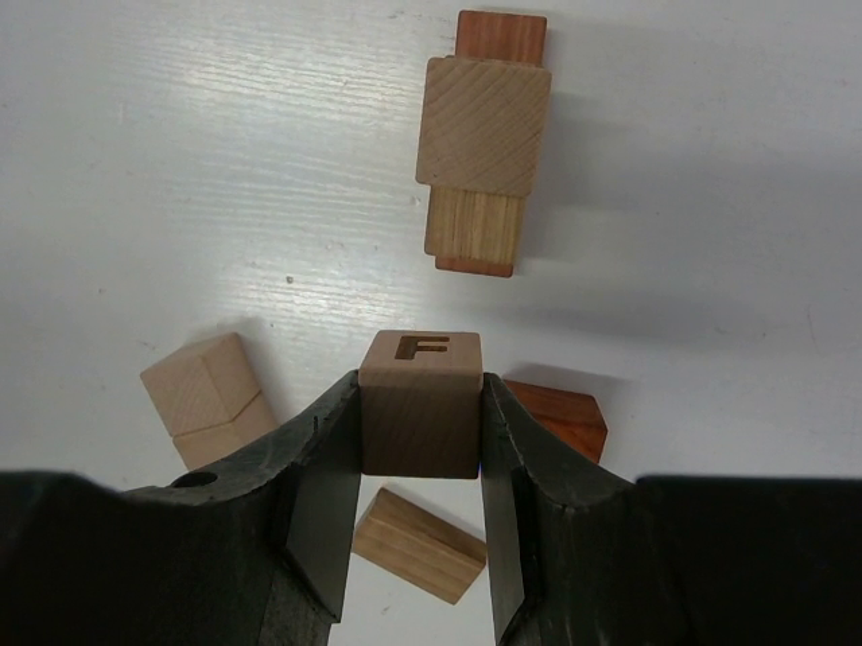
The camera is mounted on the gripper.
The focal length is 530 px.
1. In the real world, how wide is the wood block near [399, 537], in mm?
32
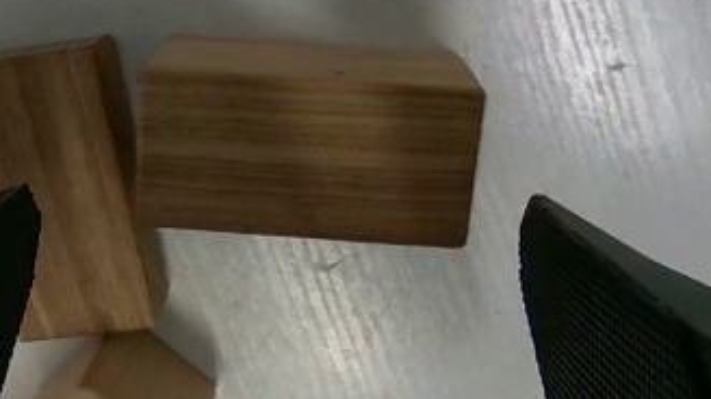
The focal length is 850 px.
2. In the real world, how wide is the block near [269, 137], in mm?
36
